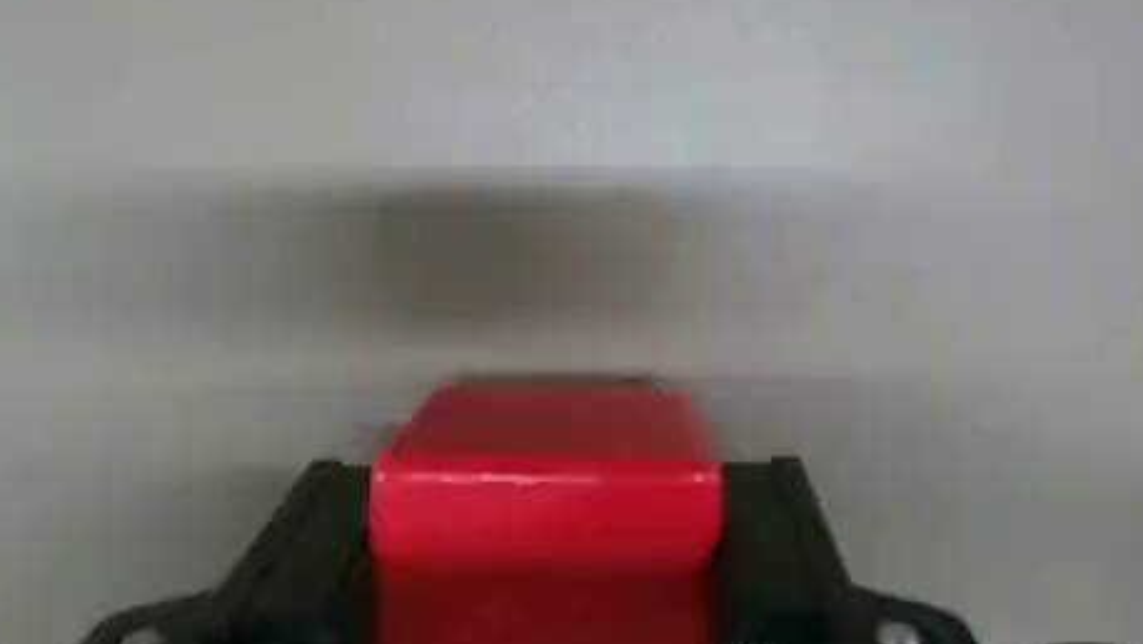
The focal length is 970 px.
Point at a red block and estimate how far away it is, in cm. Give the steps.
Location: (547, 517)
Opposite edges: (378, 581), (705, 581)
Span in pixels = 705 - 378 = 327 px
True span ~ 4.2 cm
Depth = focal length * true span / span in pixels = 970 * 4.2 / 327 = 12.5 cm
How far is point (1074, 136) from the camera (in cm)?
20.3
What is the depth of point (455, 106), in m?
0.198
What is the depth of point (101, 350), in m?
0.196
